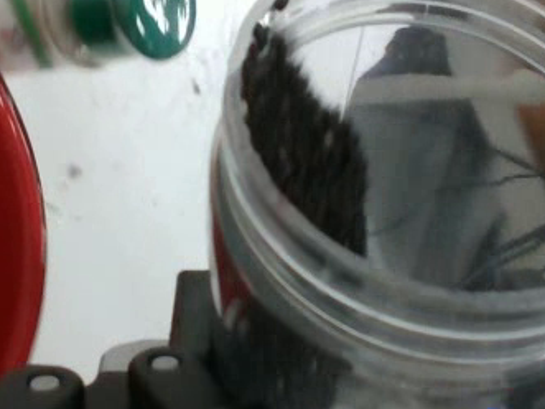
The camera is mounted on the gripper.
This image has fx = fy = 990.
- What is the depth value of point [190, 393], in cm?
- Approximately 13.4 centimetres
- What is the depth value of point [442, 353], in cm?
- Approximately 13.7 centimetres
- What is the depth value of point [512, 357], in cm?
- Approximately 13.9 centimetres
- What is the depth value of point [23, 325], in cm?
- Approximately 30.0 centimetres
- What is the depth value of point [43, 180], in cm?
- Approximately 39.5 centimetres
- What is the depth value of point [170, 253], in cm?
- Approximately 46.2 centimetres
